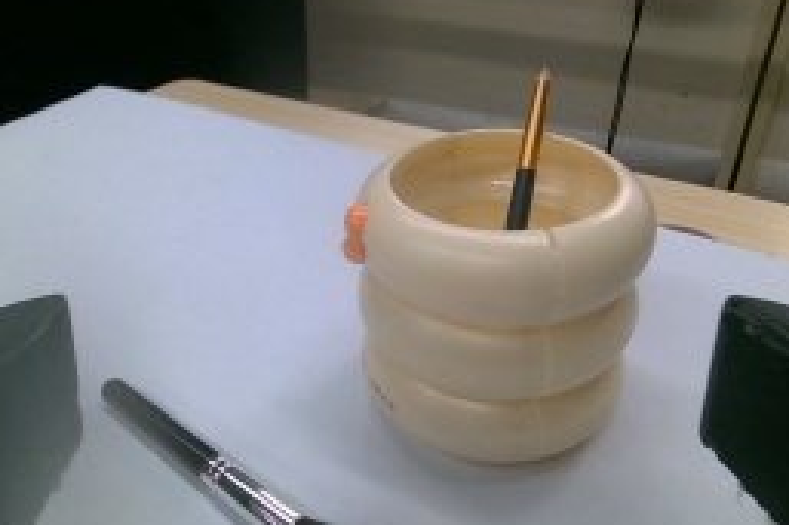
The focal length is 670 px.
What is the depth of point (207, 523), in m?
0.239
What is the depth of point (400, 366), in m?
0.242
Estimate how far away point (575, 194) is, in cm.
24.4
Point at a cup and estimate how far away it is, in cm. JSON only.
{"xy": [501, 317], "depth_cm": 20.5}
